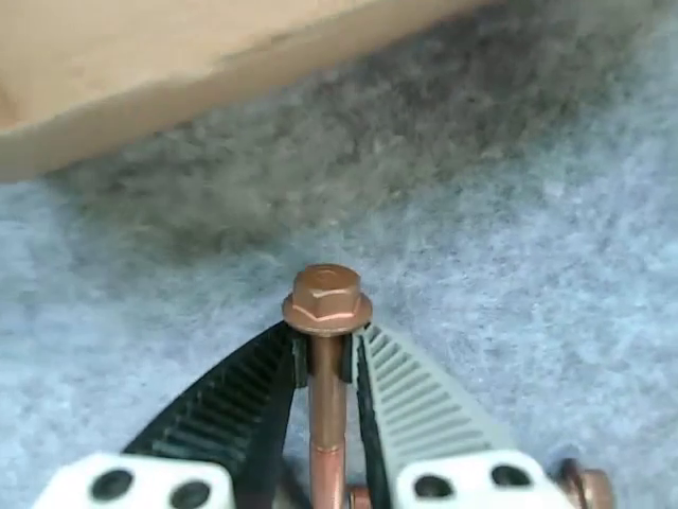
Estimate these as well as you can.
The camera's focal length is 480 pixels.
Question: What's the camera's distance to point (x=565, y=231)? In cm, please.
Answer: approximately 11.9 centimetres

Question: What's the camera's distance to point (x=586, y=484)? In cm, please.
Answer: approximately 12.0 centimetres

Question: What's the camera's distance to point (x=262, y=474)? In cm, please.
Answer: approximately 8.6 centimetres

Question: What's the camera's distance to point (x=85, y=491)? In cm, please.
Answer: approximately 6.9 centimetres

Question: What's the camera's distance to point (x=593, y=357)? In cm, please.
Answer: approximately 13.0 centimetres

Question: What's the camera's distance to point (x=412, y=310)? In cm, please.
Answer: approximately 12.7 centimetres

